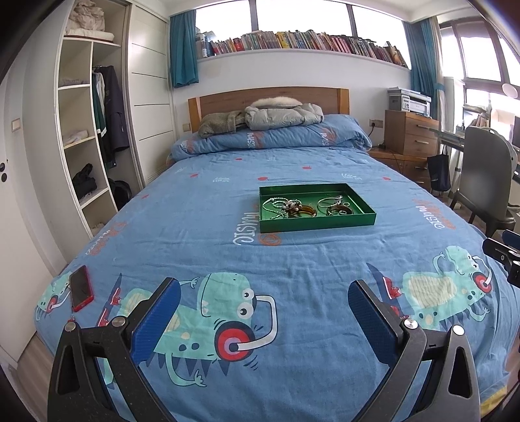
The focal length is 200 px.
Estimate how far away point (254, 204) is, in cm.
60.7
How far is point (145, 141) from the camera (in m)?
1.34
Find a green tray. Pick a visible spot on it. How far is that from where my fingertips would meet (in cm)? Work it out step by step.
Where the fingertips would meet: at (264, 273), depth ≈ 13.1 cm
Green tray: at (316, 224), depth ≈ 46.2 cm
Forward = object depth - fingertip depth = 46.2 - 13.1 = 33.1 cm
Right of the fingertips ≈ 12.4 cm
Down from the fingertips ≈ -2.8 cm
Total distance = sqrt(forward^2 + right^2 + down^2) = sqrt(33.1^2 + 12.4^2 + (-2.8)^2) = 35.5 cm
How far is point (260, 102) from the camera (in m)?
1.41
